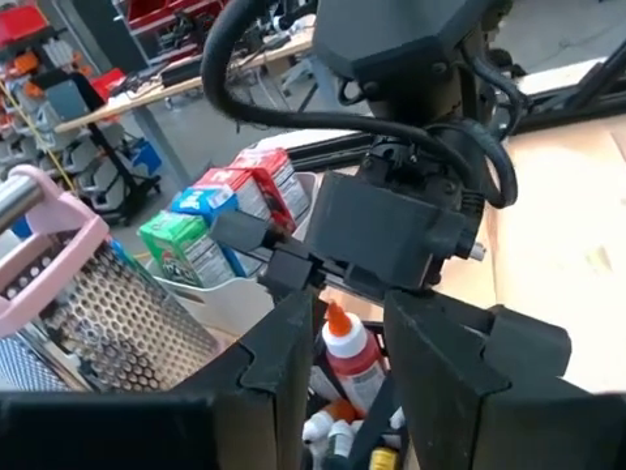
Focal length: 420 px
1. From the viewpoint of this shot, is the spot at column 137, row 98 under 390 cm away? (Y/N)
Y.
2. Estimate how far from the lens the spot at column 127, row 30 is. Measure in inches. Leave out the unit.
194.4
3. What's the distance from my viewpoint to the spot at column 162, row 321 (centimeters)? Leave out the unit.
37.3
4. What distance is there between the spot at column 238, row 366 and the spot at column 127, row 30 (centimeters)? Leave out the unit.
585.9
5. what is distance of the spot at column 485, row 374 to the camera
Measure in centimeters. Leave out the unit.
6.3
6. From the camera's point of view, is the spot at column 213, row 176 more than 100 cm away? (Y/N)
N.
